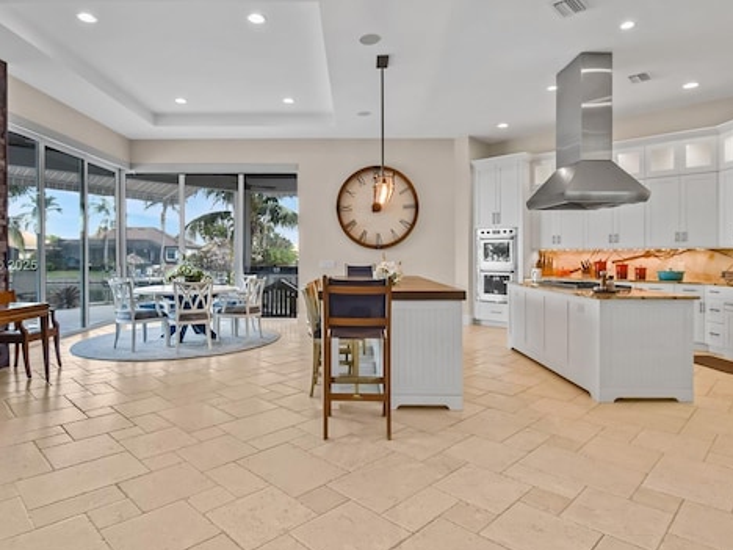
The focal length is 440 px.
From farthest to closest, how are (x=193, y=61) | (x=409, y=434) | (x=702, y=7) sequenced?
1. (x=193, y=61)
2. (x=702, y=7)
3. (x=409, y=434)

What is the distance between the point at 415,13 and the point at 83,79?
3684 mm

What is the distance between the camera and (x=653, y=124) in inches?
242

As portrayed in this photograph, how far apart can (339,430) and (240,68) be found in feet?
13.0

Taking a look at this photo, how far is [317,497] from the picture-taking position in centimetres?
208

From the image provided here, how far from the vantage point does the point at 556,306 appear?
4236mm

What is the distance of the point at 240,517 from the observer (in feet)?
6.22

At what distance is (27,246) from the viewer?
504 cm

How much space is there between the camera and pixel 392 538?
1.80 m

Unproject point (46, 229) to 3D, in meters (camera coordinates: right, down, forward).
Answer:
(-4.08, -0.58, 5.31)

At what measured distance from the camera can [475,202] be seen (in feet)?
23.7

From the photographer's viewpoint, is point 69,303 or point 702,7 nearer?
point 702,7

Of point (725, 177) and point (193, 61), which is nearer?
point (193, 61)

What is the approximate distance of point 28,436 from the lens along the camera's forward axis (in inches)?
105

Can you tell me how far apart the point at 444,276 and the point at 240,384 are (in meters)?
4.34

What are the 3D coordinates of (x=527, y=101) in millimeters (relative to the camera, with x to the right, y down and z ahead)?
(1944, -2135, 5475)

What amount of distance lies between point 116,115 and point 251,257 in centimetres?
292

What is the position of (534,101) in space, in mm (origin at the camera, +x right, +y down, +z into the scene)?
(2040, -2135, 5481)

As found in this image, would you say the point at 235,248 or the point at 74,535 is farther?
the point at 235,248

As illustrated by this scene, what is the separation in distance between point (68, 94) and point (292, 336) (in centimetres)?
410

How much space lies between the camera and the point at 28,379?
12.6 ft

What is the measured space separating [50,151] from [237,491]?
5480 millimetres

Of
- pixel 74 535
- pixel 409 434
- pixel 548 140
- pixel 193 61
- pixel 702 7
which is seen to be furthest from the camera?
pixel 548 140
